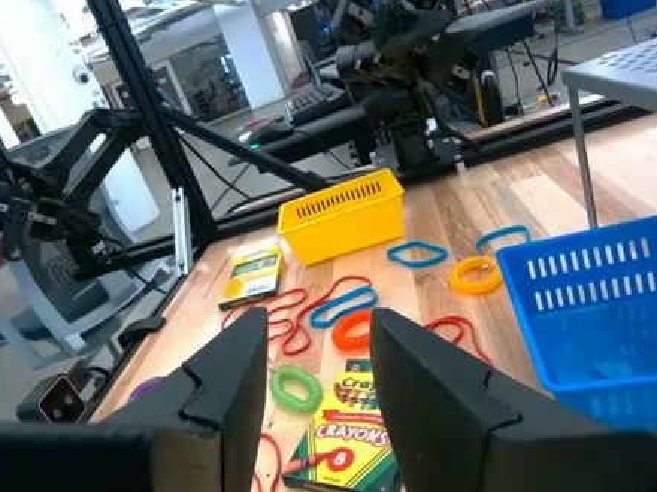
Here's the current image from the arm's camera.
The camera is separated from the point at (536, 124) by 75.4 cm.
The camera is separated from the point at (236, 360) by 7.6 cm.
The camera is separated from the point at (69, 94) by 385.9 cm.
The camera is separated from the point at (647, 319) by 34.2 cm.
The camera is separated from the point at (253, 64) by 449.8 cm.
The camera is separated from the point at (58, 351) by 157.1 cm.
